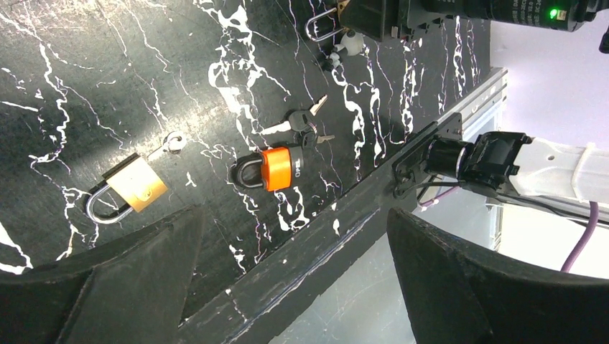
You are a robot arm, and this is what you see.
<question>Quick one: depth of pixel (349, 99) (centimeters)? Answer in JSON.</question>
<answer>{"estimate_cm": 38.5}</answer>
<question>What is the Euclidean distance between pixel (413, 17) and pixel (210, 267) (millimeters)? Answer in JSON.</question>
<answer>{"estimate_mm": 300}</answer>
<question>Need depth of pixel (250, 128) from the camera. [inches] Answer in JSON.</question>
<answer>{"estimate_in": 12.2}</answer>
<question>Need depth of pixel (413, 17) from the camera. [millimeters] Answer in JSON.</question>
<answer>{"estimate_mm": 251}</answer>
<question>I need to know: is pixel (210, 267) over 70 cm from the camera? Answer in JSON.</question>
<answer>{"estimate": false}</answer>
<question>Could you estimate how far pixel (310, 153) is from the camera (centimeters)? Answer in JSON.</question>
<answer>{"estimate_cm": 36.7}</answer>
